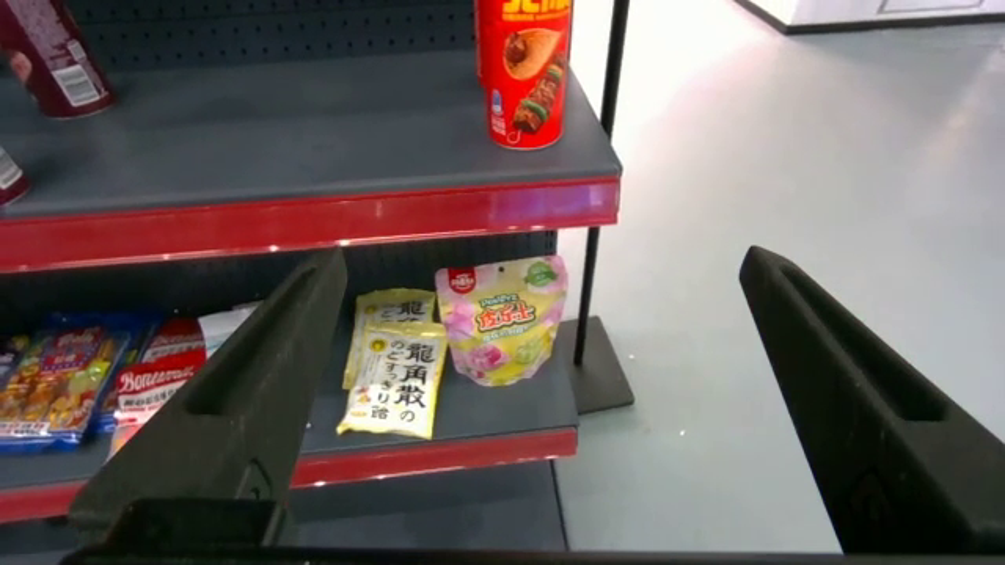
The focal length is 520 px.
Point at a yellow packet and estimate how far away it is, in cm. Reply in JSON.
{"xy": [393, 394], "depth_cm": 76.2}
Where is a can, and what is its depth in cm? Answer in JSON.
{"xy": [528, 24], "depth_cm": 38.4}
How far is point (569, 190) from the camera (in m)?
0.431
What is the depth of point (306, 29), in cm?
60.2
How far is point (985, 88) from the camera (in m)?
2.552
